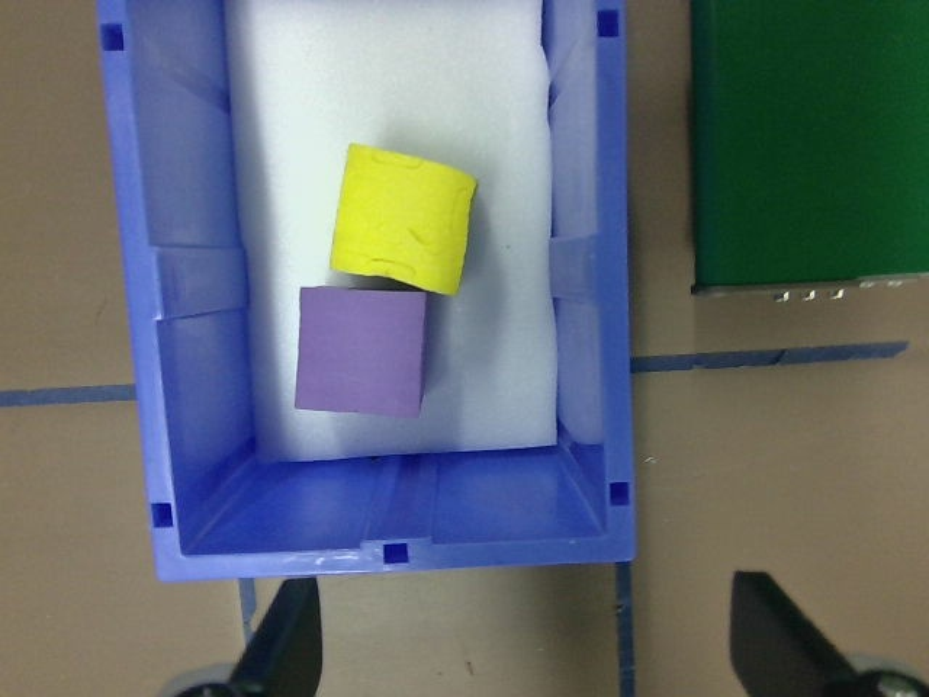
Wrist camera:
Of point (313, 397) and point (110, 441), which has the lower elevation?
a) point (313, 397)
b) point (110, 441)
b
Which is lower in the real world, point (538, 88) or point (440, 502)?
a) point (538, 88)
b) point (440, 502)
a
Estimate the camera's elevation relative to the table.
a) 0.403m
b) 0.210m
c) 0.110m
a
